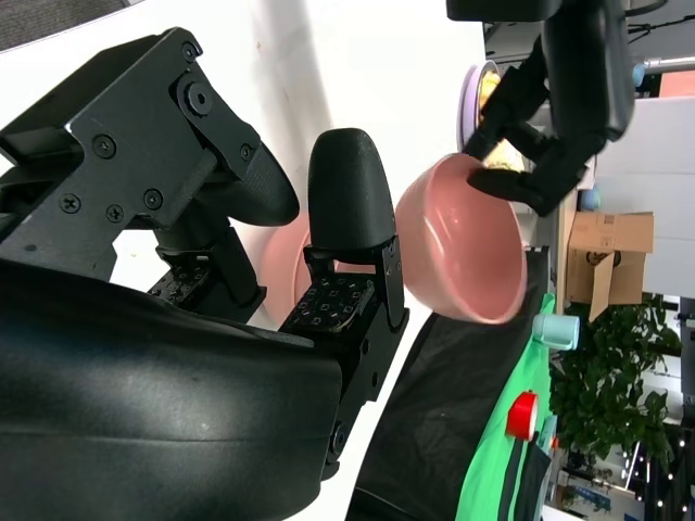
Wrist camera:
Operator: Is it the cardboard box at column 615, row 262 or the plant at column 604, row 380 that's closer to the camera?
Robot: the cardboard box
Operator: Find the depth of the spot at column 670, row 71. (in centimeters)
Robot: around 181.1 centimeters
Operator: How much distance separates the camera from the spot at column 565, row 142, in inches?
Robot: around 10.1 inches
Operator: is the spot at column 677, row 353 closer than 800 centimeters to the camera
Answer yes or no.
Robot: yes
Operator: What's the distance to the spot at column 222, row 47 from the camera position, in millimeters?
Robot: around 285 millimeters
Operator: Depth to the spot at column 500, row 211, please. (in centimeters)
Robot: around 32.7 centimeters
